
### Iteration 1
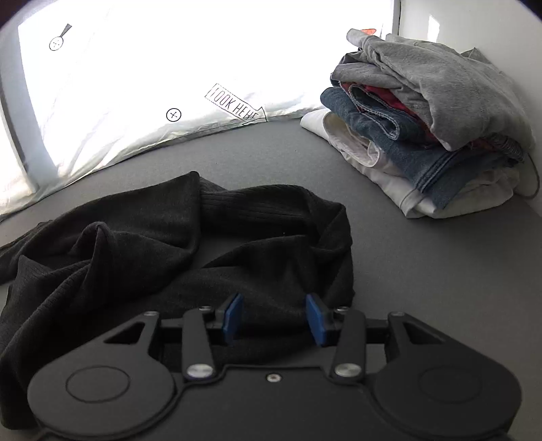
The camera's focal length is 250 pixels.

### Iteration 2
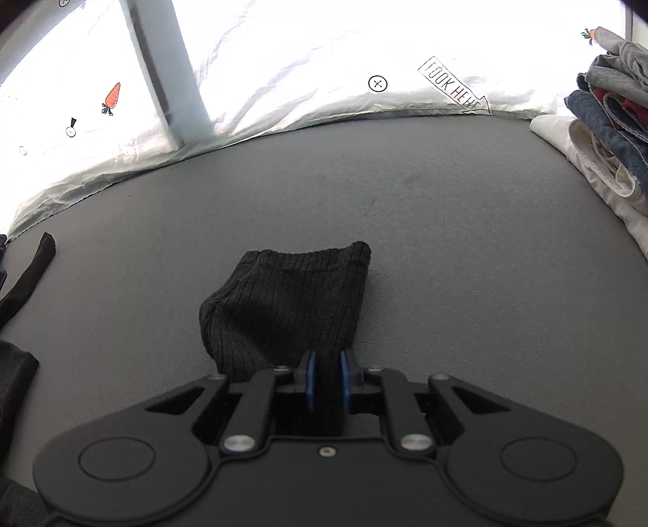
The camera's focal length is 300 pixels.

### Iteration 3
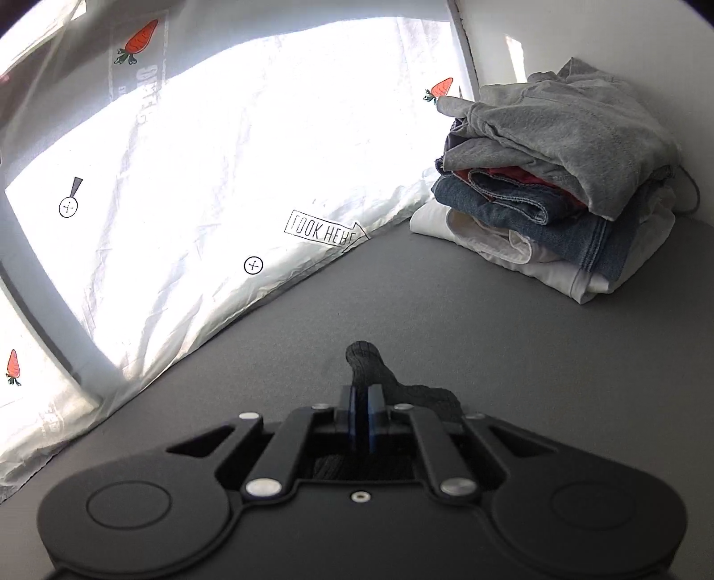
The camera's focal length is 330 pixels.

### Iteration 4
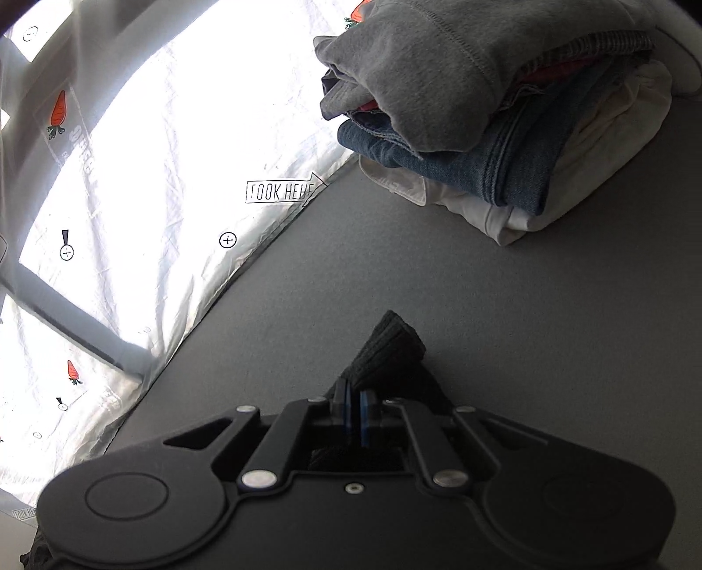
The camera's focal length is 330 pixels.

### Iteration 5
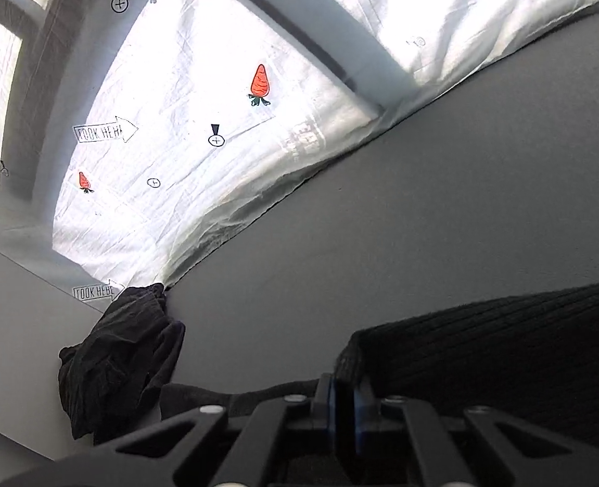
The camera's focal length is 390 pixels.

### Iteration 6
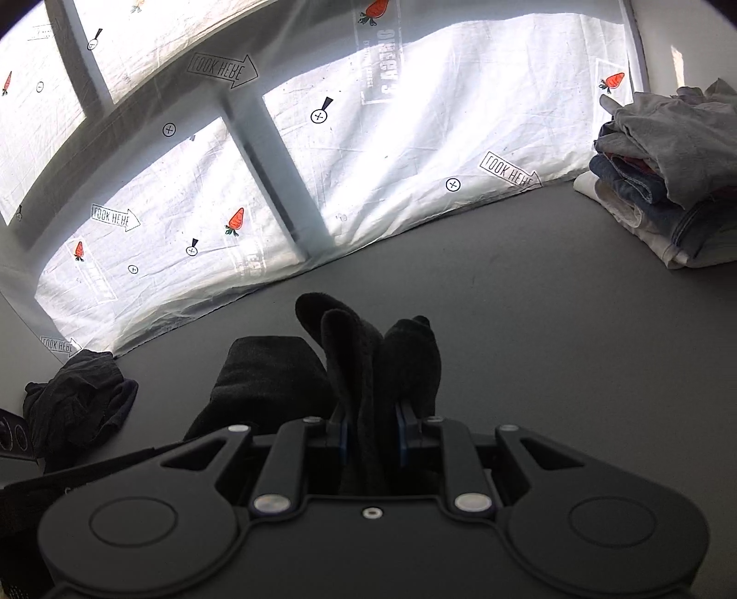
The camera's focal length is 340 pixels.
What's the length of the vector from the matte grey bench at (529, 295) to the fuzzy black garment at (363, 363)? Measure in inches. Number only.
13.6
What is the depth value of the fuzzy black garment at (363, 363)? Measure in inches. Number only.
5.4
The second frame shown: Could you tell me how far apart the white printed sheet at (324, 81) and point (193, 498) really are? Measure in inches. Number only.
18.4
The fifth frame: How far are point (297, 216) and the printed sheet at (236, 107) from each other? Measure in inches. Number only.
7.3
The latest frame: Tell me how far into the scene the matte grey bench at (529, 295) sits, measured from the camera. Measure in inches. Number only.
16.3
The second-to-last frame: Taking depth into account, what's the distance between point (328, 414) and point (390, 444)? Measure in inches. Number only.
0.7
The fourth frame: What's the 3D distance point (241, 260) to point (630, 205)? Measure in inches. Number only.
20.4
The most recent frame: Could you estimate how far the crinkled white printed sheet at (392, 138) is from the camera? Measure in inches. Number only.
21.8
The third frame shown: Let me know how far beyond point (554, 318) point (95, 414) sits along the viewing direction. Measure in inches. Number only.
2.9
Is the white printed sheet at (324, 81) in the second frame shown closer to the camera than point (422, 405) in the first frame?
No.
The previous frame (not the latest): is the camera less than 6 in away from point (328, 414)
Yes.
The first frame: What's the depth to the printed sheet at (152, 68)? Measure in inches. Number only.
12.8
